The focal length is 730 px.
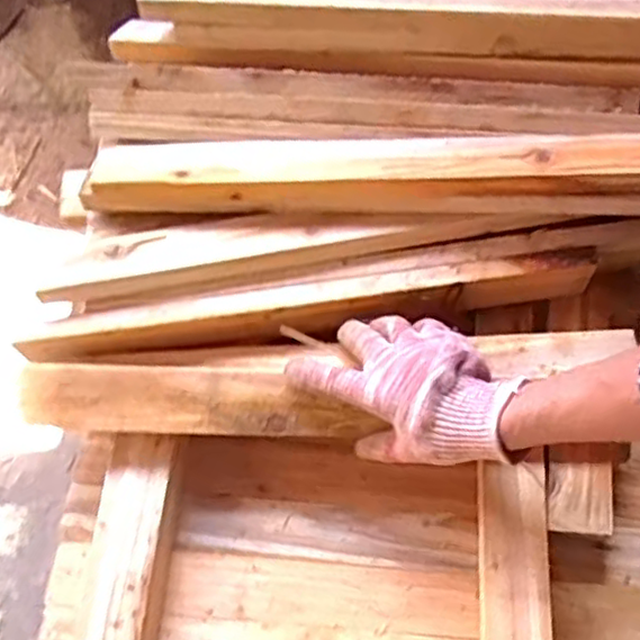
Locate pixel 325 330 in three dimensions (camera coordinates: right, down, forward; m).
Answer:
(0.007, 0.010, 0.650)

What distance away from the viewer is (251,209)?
0.656 metres

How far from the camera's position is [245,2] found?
69.6cm

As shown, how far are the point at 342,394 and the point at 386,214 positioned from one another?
0.540ft

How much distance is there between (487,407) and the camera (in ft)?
1.658

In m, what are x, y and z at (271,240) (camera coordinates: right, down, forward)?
(-0.038, -0.064, 0.644)

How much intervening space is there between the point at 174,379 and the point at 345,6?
355mm

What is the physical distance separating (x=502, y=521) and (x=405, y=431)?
0.389 feet

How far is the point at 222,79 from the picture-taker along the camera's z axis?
0.690 meters

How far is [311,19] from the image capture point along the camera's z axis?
68.9 centimetres

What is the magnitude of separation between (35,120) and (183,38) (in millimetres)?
2053

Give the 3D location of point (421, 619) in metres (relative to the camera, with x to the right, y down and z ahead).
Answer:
(0.081, 0.241, 0.561)

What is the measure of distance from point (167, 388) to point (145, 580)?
0.504 feet

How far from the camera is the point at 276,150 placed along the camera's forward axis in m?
0.656

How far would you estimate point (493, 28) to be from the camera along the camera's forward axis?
2.142 feet

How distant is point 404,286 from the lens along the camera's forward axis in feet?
2.032

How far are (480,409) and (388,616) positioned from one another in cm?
19.6

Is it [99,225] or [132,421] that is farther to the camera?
[99,225]

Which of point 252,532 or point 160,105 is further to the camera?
point 160,105

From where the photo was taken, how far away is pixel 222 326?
638mm

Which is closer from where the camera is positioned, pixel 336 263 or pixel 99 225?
pixel 336 263
